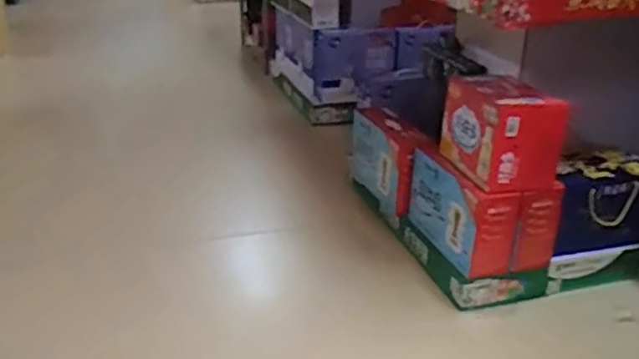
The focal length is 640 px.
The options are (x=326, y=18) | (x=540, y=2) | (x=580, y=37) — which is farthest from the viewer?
(x=326, y=18)

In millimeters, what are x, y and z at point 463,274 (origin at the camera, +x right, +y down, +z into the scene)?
(342, 225, 1523)

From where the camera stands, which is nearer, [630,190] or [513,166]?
[513,166]

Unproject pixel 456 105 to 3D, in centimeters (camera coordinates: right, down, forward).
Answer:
(32.8, -17.8, 154.4)

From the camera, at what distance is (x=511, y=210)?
4.753 feet

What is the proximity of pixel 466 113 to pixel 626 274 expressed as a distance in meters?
0.64

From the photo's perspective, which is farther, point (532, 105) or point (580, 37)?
point (580, 37)

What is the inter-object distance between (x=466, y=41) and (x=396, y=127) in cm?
30.7

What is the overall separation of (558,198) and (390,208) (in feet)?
1.74

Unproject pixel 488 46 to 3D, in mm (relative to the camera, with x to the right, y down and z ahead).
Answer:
(452, -356, 1717)

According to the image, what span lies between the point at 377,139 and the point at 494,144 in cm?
54.4

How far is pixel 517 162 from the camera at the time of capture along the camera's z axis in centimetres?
141.7

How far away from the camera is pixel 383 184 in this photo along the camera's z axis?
1.85 meters

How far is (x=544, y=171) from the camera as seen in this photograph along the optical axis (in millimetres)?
1445

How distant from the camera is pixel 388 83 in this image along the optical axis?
200.3 cm

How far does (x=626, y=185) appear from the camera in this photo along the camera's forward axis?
5.150ft

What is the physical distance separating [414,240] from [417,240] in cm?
3.0

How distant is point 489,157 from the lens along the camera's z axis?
1.42 m

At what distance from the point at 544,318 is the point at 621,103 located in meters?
0.59

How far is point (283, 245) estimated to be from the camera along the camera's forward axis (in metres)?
2.26

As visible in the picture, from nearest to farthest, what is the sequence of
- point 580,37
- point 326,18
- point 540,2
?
point 540,2 → point 580,37 → point 326,18

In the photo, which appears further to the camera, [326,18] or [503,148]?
[326,18]

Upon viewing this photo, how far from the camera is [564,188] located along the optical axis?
1503 mm
